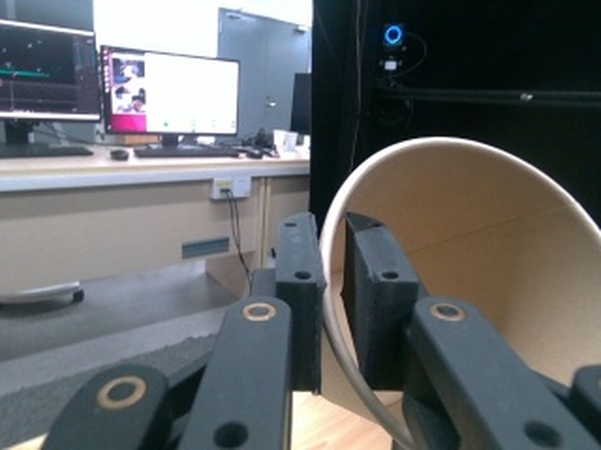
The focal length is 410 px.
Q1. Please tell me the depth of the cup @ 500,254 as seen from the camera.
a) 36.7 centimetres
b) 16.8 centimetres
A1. b) 16.8 centimetres

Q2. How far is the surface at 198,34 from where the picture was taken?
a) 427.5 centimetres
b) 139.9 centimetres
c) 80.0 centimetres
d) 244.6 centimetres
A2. a) 427.5 centimetres

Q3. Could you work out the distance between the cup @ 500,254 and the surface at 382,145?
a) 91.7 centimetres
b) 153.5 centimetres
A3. b) 153.5 centimetres

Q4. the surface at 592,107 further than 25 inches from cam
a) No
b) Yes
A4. b) Yes

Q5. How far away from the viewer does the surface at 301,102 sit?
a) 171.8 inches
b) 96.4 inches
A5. b) 96.4 inches

